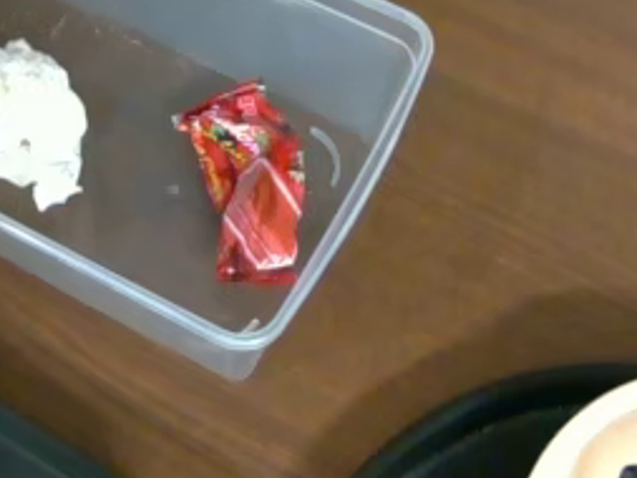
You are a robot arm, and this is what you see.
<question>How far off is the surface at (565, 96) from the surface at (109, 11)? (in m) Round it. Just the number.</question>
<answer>0.28</answer>
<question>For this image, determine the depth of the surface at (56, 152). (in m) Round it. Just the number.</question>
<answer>0.42</answer>
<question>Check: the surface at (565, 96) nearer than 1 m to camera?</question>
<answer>Yes</answer>
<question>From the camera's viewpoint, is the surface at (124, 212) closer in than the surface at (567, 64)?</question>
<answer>Yes</answer>
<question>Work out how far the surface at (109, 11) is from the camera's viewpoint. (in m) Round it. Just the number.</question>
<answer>0.48</answer>
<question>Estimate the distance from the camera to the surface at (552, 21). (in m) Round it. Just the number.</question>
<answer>0.53</answer>
